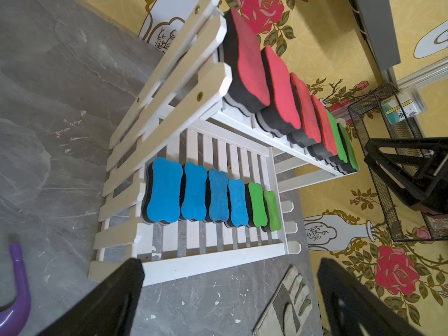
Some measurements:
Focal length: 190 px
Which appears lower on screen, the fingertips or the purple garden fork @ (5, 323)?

The purple garden fork @ (5, 323)

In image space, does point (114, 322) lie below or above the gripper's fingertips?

Below

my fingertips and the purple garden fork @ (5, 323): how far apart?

About 28.4 centimetres

